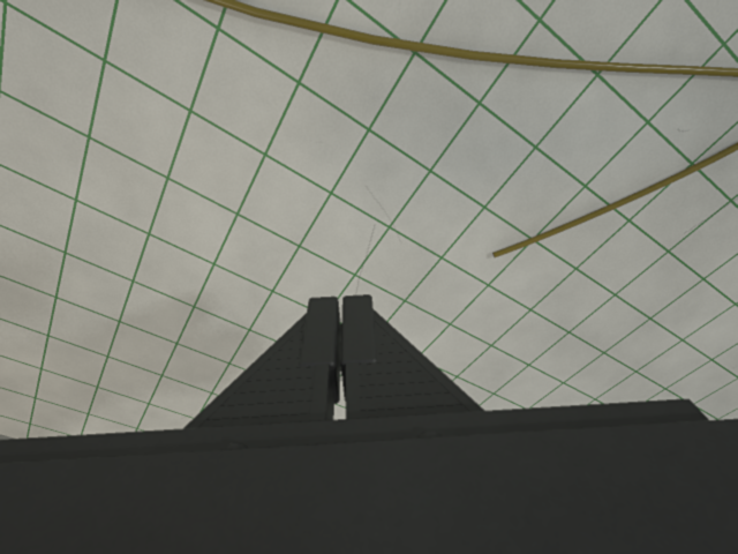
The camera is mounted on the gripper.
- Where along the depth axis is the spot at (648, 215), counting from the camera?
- 18.2 cm
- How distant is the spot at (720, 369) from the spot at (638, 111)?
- 20.5 cm
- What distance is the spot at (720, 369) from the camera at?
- 24.6 cm
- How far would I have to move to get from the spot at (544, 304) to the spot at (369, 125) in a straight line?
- 14.4 cm
